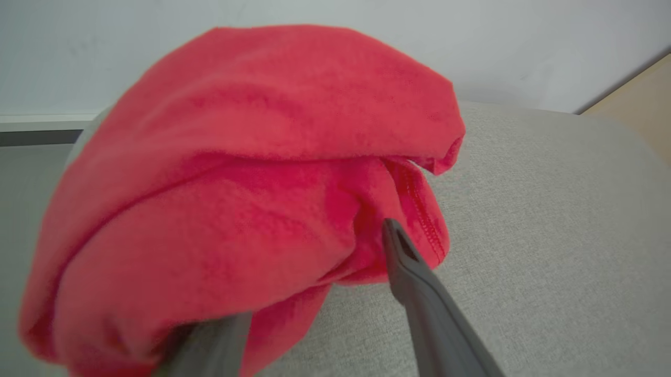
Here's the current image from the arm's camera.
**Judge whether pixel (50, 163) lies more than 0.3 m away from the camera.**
Yes

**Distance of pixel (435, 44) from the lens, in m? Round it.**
Maybe 0.43 m.

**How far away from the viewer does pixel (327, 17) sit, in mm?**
About 357 mm.

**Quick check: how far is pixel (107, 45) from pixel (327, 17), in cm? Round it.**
Around 30 cm, point to point.

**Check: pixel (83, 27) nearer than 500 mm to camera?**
Yes

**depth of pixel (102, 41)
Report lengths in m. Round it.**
It's 0.32 m away.

